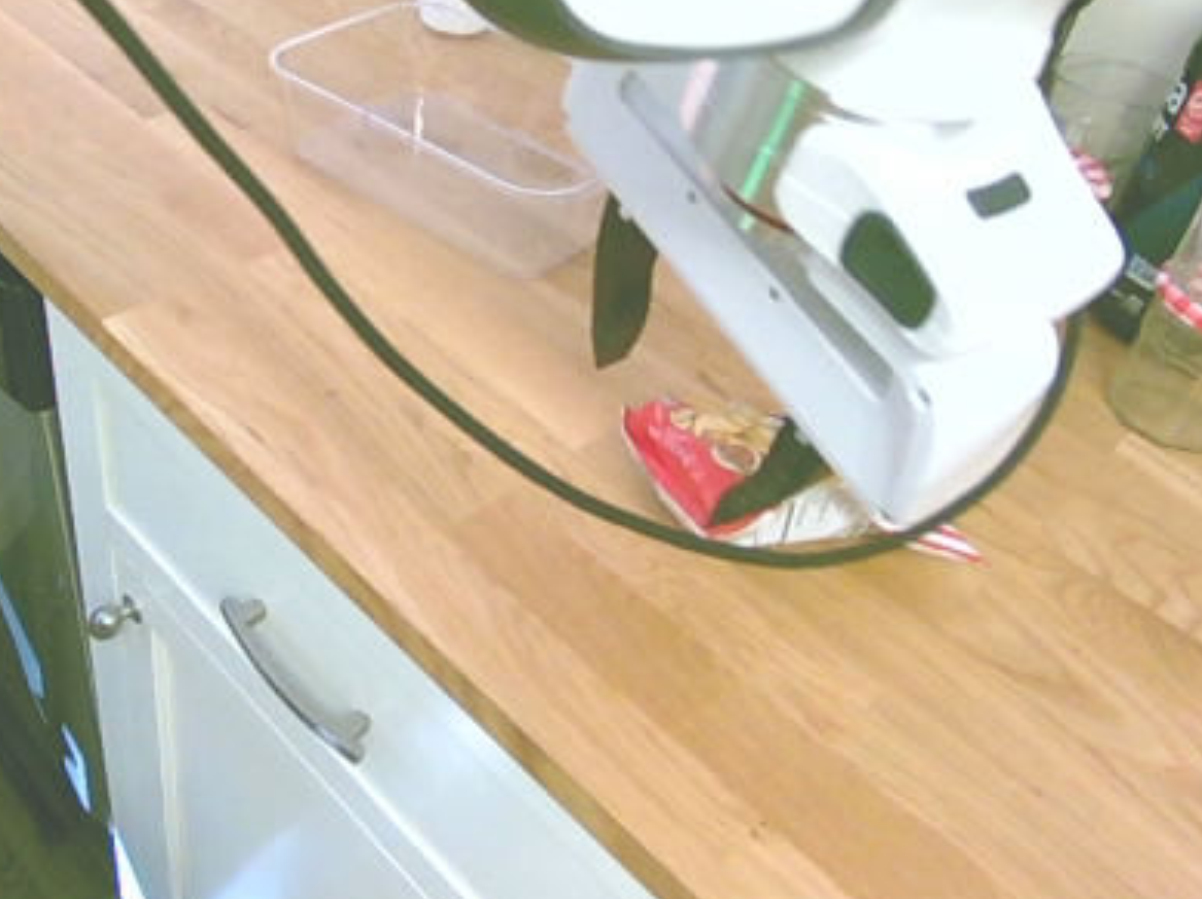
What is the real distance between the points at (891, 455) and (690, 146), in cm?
12.0
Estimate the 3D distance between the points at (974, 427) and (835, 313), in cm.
5.6
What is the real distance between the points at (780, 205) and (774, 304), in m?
0.058
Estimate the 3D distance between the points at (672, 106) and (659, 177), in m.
0.027
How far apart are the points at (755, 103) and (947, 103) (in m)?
0.049
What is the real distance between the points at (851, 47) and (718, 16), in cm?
3.4
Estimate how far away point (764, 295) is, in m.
0.391
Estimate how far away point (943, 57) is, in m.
0.294
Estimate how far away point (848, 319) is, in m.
0.364
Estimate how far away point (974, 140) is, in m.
0.314
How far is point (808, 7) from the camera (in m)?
0.255
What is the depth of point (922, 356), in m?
0.327
